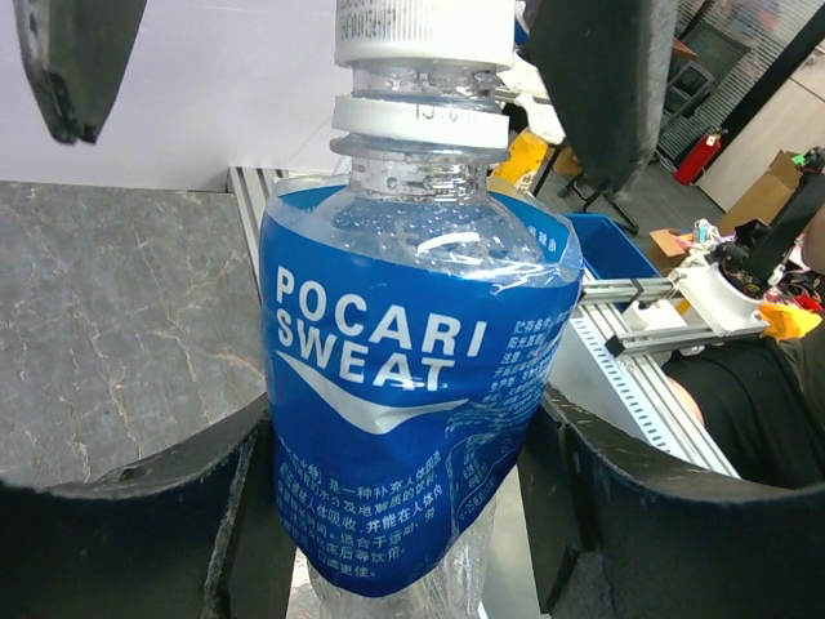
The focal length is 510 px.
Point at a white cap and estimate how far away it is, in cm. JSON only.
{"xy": [471, 31], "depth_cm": 7.7}
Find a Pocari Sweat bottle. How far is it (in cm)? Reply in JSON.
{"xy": [419, 295], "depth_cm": 7.3}
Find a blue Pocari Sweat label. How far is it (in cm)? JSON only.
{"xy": [407, 373], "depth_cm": 7.7}
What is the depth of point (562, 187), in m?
2.905
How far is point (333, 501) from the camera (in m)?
0.088
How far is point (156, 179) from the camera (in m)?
0.714
